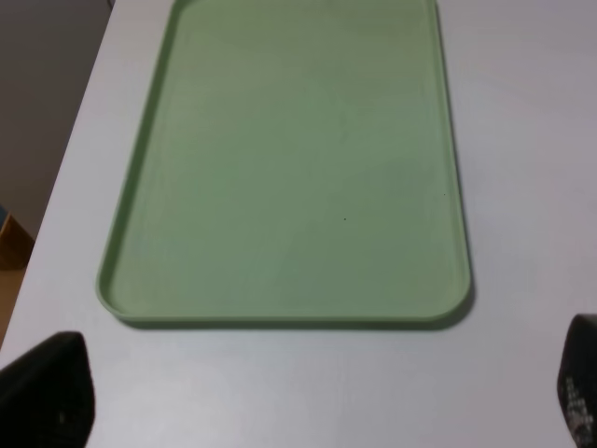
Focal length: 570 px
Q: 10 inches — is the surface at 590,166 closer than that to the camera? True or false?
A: False
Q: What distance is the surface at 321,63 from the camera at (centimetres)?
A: 52.9 centimetres
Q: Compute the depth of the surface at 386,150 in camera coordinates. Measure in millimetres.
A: 461 millimetres
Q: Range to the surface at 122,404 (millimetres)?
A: 365 millimetres
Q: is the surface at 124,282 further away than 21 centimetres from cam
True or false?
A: True
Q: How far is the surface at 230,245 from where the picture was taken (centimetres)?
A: 42.4 centimetres
